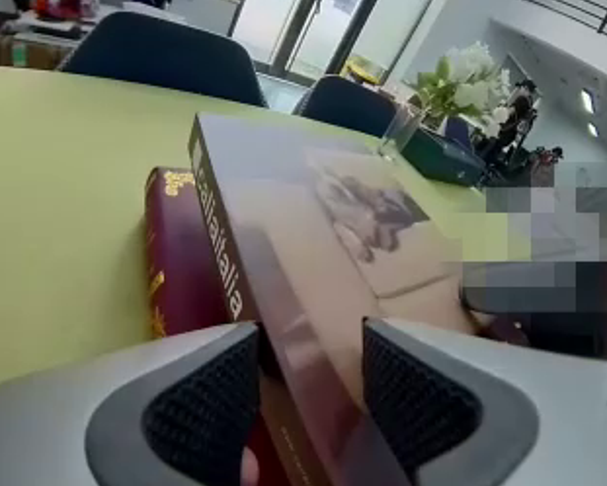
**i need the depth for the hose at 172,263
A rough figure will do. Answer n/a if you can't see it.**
n/a

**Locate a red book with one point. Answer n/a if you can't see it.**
178,268

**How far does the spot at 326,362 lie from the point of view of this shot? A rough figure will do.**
0.11 meters

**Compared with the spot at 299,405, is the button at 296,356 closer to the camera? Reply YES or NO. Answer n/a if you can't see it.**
n/a

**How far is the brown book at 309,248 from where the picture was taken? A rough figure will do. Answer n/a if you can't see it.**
0.13 meters

